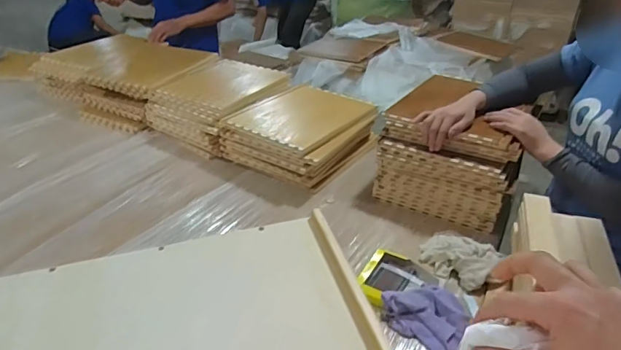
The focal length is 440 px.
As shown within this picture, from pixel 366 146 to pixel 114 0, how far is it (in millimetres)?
1305

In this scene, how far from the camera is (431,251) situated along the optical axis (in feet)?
2.826

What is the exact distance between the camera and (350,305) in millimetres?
431

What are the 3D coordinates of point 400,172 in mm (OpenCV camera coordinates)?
(202, -6, 977)

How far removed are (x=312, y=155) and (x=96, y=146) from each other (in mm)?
665

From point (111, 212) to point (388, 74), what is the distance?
4.016 feet

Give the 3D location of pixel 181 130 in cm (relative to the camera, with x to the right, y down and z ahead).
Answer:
(-36.8, -12.8, 124.1)

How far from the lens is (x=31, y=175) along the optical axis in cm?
113.2

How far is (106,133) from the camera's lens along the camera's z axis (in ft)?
4.383

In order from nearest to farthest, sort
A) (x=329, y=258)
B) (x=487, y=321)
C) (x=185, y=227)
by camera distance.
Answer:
(x=487, y=321) → (x=329, y=258) → (x=185, y=227)

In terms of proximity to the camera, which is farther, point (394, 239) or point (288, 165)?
point (288, 165)

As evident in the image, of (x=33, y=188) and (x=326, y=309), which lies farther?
(x=33, y=188)

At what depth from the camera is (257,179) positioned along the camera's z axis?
44.08 inches

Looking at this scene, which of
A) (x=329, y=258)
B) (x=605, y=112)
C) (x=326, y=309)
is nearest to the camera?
(x=326, y=309)

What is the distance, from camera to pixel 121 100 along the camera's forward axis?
140.2 cm

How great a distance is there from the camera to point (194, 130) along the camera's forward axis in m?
1.205

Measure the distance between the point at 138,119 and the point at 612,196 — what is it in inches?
49.26

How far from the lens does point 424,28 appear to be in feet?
7.510

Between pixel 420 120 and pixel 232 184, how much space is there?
0.480 meters

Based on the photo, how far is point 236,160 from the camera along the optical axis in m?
1.179

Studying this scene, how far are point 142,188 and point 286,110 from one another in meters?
0.445

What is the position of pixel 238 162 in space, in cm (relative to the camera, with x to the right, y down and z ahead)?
(-19.5, -3.3, 118.4)

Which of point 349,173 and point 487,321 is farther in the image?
point 349,173
